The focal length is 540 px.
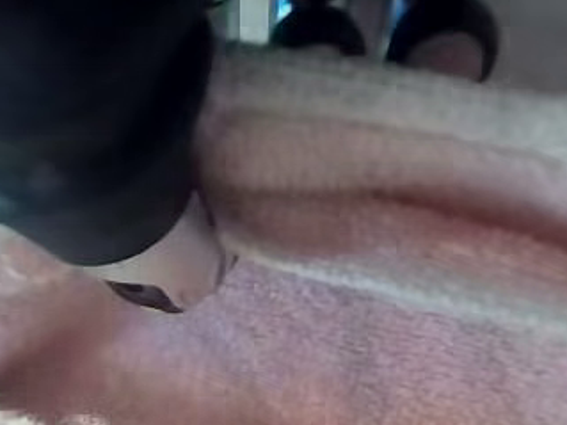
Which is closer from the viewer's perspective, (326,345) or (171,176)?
(171,176)

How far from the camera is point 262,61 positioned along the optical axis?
0.09 m

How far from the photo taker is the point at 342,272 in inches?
3.99

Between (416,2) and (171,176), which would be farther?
(416,2)

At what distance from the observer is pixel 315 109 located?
9.3cm

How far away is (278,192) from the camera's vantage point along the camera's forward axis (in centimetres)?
9.9

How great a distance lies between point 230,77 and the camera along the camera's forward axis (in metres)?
0.09

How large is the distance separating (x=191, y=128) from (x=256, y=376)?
5.7 centimetres

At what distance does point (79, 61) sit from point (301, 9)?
68 millimetres

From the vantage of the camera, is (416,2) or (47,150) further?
(416,2)

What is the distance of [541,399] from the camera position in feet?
0.40

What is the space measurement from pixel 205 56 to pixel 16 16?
0.03 m

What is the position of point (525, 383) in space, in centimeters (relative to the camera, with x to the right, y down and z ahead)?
(5.2, 3.7, 12.1)

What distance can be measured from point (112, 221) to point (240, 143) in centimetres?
2.9

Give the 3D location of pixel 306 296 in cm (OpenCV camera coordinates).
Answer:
(0.5, 1.7, 11.2)

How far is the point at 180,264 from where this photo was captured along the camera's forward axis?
89mm

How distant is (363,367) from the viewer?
114 millimetres

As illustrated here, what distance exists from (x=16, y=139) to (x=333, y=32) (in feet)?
0.24

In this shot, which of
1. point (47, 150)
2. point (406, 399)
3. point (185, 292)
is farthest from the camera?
point (406, 399)

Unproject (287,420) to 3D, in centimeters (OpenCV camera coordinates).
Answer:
(0.1, 4.3, 11.0)

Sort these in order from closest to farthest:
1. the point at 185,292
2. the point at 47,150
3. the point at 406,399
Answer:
the point at 47,150, the point at 185,292, the point at 406,399

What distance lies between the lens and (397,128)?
9.5 centimetres
